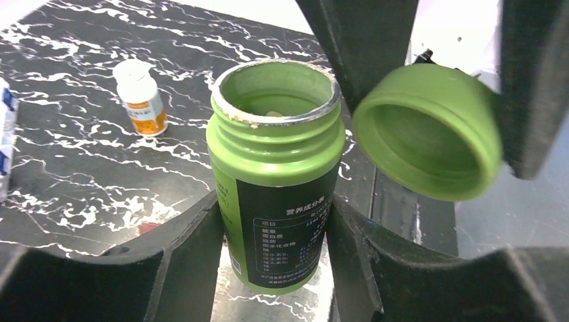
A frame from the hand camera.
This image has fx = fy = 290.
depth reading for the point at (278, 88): 11.1 centimeters
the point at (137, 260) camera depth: 6.1 centimeters
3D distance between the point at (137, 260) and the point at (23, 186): 44.2 centimeters
